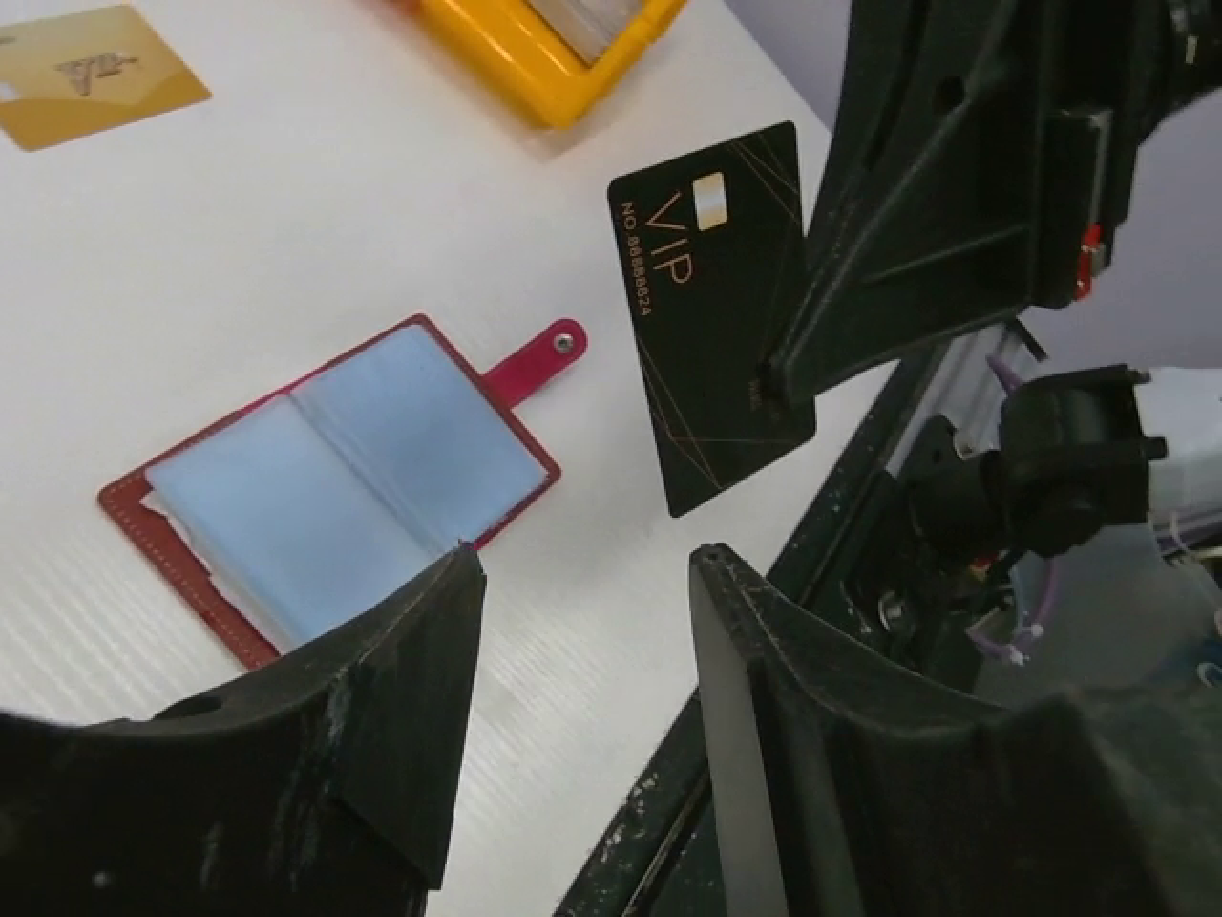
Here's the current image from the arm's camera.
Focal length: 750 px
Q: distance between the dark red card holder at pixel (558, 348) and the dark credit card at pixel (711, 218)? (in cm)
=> about 20cm
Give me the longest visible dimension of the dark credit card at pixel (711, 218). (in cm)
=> about 8cm
